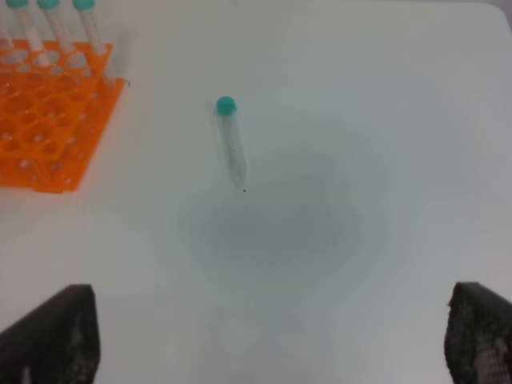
the rack at pixel (49,121) horizontal side vs hand: Left
the test tube at pixel (230,144) offset left or right: Left: 19 millimetres
axial distance tip to the test tube at pixel (230,144): 389 millimetres
tool tip to the rack at pixel (49,121) along axis: 357 millimetres
